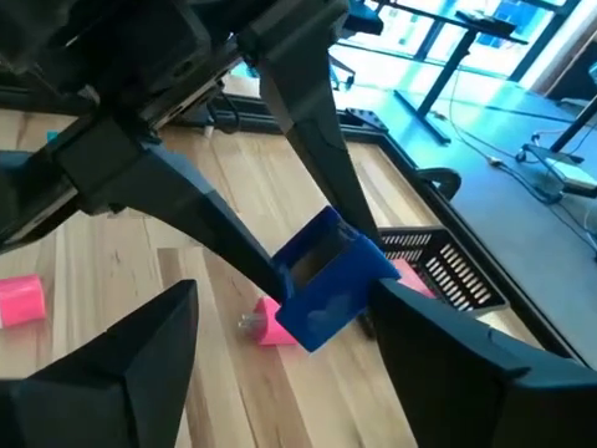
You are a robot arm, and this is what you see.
Looking at the image, is the small blue block at [336, 259] situated on the gripper's left or right? Answer: Right
In the wrist camera's image, what's the vertical gap between the small blue block at [336, 259] and the gripper's pointing direction? Answer: 8 millimetres up
How far does the hand need to go straight ahead to be even with the small blue block at [336, 259]? Answer: Roughly 6 millimetres
